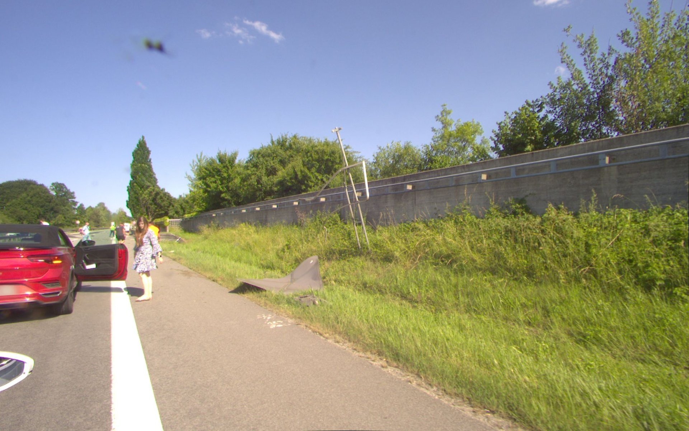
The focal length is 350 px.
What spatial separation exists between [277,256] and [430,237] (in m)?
6.72

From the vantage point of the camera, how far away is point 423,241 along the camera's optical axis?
29.0ft

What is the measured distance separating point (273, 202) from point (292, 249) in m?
6.65

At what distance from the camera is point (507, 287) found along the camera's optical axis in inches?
248

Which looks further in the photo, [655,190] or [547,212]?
[547,212]

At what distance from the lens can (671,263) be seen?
4924 millimetres

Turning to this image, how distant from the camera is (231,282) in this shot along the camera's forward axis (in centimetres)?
905

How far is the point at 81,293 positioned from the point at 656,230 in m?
11.0

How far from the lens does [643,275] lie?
5.05 meters

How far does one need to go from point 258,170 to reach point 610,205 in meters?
19.6

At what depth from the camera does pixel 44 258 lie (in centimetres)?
556

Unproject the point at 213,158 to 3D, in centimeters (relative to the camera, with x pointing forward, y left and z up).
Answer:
(2911, 1088, 504)

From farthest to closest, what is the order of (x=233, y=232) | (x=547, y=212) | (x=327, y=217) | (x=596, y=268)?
(x=233, y=232) → (x=327, y=217) → (x=547, y=212) → (x=596, y=268)

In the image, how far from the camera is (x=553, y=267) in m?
6.05

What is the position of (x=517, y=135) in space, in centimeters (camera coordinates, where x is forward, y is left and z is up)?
(967, -474, 227)

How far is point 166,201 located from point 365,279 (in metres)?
46.5

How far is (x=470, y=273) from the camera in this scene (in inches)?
281

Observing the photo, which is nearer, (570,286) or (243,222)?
(570,286)

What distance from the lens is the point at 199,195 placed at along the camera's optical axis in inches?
1512

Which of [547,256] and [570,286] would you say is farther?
[547,256]

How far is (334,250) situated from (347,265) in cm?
147

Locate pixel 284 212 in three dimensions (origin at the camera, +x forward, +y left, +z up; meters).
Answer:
(18.18, 3.13, 0.47)

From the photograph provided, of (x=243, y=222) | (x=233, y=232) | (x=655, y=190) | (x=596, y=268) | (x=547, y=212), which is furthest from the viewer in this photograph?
(x=243, y=222)
